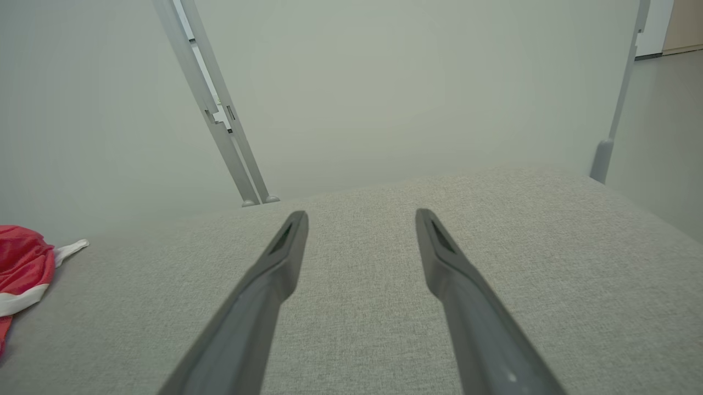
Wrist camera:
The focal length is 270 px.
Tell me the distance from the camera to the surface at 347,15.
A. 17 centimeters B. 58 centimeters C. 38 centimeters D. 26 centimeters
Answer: B
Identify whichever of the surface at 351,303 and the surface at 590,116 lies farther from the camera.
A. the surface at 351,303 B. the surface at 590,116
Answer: B
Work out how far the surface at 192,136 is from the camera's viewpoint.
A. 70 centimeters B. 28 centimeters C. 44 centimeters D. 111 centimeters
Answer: A
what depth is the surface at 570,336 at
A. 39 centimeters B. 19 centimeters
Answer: B
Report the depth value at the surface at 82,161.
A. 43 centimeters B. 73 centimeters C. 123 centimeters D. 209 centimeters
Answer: B
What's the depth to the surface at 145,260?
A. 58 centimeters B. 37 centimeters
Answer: B
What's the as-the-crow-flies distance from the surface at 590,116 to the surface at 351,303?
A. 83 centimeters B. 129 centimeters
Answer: A
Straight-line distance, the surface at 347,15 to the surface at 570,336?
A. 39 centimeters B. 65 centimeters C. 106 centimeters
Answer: B
